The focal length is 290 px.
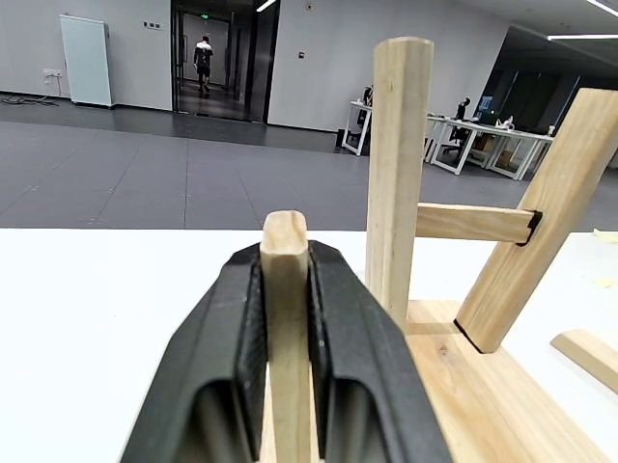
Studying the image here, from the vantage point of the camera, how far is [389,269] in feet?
0.668

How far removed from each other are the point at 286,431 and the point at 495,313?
228mm

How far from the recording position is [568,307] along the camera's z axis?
0.393 m

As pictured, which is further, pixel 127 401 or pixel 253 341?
pixel 127 401

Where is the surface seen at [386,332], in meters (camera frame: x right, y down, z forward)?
(0.016, 0.018, 0.059)

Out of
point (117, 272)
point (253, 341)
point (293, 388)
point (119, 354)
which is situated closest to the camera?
point (253, 341)

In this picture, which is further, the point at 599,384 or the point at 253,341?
the point at 599,384

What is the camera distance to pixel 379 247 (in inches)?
8.22

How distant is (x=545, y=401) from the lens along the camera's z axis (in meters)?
0.227

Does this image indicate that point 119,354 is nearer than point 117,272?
Yes

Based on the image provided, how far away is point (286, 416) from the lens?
97 mm

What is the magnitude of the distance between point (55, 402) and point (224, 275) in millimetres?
201

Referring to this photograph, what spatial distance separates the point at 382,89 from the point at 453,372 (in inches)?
8.64

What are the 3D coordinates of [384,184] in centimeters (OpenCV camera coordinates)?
(5.0, -3.8, 18.9)

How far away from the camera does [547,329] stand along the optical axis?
34.2 cm

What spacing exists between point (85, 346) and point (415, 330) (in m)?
0.278

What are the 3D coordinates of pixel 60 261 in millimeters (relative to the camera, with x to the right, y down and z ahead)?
(-258, 19, 306)

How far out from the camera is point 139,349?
23.0 centimetres

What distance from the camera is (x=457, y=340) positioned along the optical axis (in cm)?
27.3

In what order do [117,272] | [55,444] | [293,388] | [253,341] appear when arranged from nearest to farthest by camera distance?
[253,341]
[293,388]
[55,444]
[117,272]

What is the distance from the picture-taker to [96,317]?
0.823 feet

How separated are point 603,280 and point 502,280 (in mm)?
411

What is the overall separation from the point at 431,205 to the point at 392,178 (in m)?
0.041
